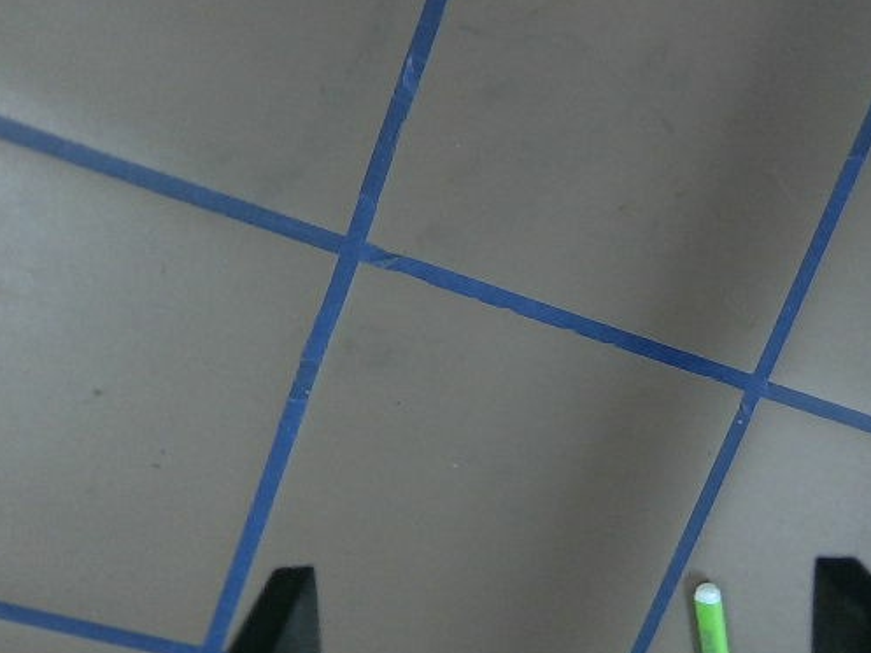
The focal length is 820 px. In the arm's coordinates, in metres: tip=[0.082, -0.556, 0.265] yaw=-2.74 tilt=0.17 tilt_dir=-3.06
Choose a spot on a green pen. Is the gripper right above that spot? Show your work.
Green pen: pixel (708, 597)
Spot straight below the gripper: (440, 316)
Gap right in the image ~ 0.150 m
Gap up in the image ~ -0.174 m
Image right, in the arm's axes = (cos(yaw), sin(yaw)) = (cos(-2.74), sin(-2.74)) = (-0.920, -0.391)
Image up, in the arm's axes = (-sin(yaw), cos(yaw)) = (0.391, -0.920)
Move = gap right * image right + gap up * image up = 0.150 * (-0.920, -0.391) + (-0.174) * (0.391, -0.920) = (-0.206, 0.101) m
Goal = tip + move = (0.082, -0.556) + (-0.206, 0.101) = (-0.124, -0.455) m
Distance to move = sqrt((-0.206)**2 + 0.101**2) = 0.229 m
Lined up (within 0.02 m)? 0.229 >= 0.02, so no
